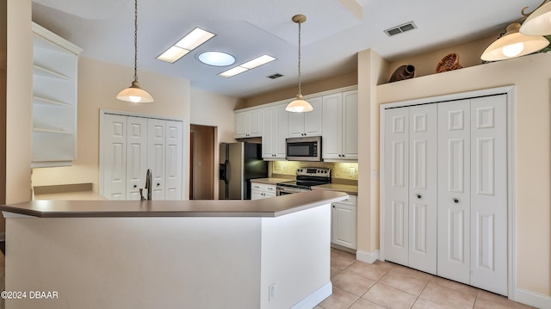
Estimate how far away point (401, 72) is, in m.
3.152
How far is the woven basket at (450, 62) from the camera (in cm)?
285.5
